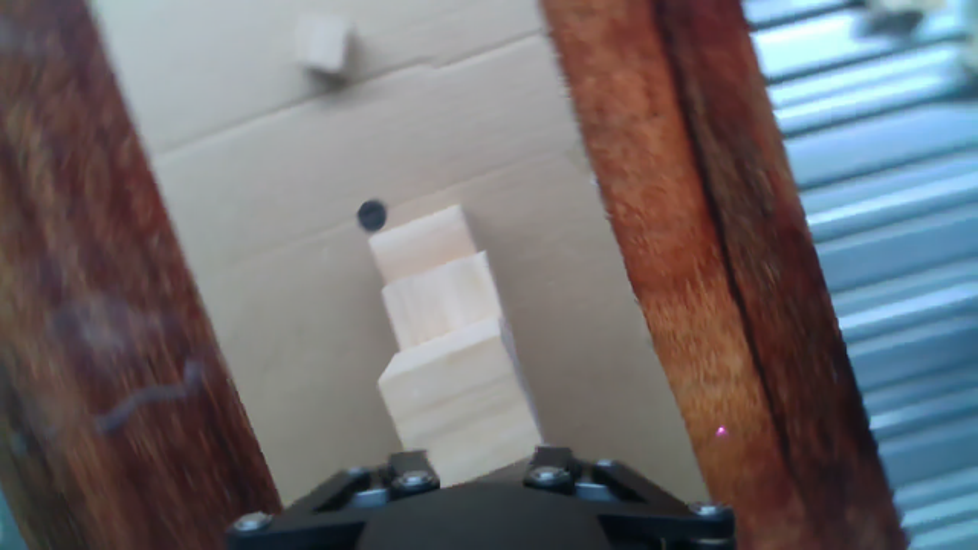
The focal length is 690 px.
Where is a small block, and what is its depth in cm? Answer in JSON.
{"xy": [324, 32], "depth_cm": 44.4}
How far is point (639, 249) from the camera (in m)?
0.49
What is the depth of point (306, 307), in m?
0.49
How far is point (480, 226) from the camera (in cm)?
48.6
